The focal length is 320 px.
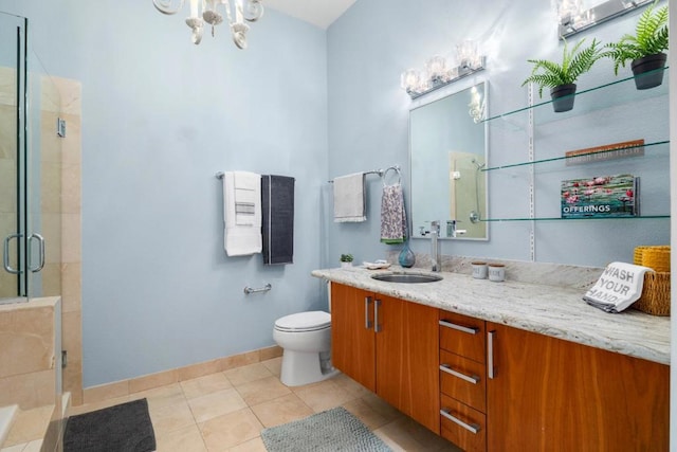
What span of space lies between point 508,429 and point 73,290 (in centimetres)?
241

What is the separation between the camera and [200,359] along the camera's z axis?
244 cm

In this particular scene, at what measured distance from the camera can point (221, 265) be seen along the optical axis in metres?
2.54

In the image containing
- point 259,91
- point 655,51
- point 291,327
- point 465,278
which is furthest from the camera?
point 259,91

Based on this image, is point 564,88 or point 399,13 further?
point 399,13

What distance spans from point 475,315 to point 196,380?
2.10 m

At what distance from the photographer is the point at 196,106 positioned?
8.02ft

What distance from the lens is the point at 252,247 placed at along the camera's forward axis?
2.57 metres

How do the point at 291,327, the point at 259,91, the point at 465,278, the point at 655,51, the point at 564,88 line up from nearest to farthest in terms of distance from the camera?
1. the point at 655,51
2. the point at 564,88
3. the point at 465,278
4. the point at 291,327
5. the point at 259,91

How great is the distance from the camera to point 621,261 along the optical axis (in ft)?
4.31

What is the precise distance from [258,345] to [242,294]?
1.50 ft

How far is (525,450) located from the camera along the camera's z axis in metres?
1.06

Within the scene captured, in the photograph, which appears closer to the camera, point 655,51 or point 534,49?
point 655,51

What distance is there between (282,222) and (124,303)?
1.23 m

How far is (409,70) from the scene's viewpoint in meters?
2.17

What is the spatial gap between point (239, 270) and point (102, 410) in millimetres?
1184

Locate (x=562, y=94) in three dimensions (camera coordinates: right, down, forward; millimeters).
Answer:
(973, -570, 1413)

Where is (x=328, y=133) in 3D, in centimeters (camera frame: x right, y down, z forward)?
(-10, -87, 308)

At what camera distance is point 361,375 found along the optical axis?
6.00 ft

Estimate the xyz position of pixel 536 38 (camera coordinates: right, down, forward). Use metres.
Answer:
(0.97, -0.91, 1.58)

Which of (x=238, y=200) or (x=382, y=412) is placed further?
(x=238, y=200)

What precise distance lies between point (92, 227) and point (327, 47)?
2.47 metres

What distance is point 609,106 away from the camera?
134cm
